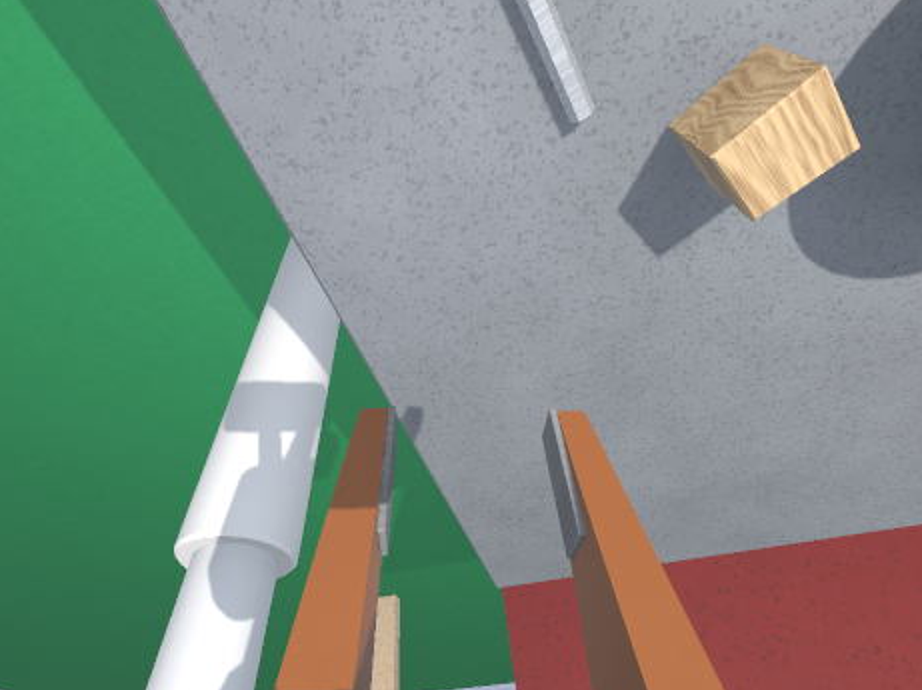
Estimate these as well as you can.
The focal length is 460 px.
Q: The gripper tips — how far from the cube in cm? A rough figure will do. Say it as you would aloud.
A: Twelve centimetres.
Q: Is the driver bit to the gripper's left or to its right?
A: Right.
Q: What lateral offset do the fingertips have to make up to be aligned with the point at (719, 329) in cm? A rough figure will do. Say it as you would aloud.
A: Right: thirteen centimetres.
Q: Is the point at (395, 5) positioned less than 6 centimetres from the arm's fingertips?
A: No.
